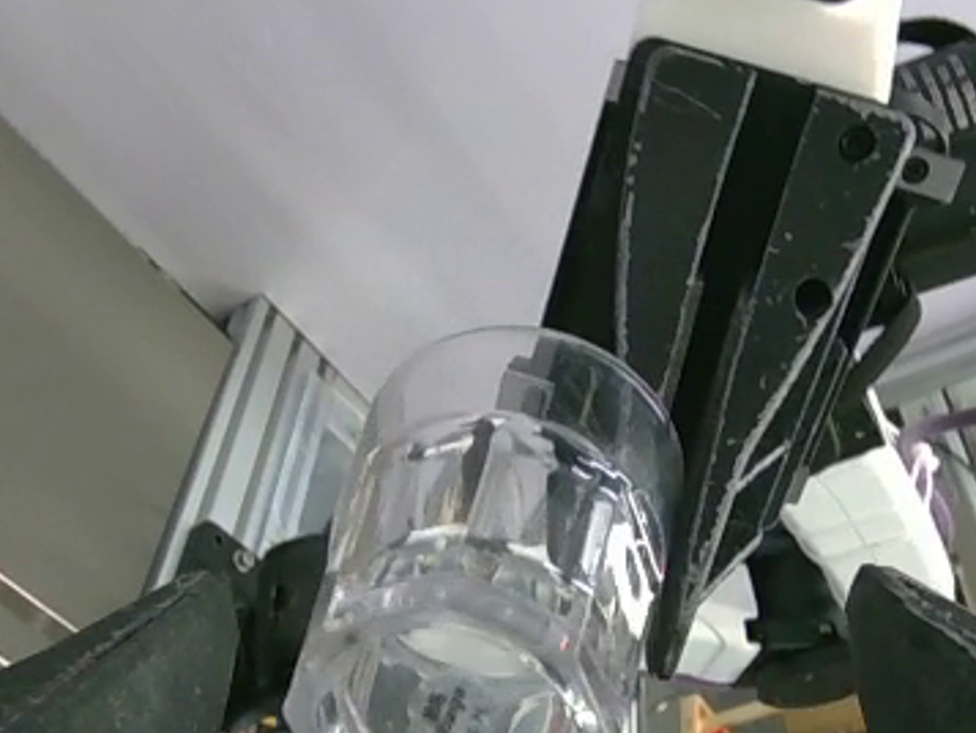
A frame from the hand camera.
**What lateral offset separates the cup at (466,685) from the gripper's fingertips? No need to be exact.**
1 centimetre left.

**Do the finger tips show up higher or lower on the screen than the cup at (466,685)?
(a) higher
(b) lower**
(a) higher

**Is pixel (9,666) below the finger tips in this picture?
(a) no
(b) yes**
(b) yes

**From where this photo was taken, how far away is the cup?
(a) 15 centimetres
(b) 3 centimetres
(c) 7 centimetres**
(a) 15 centimetres

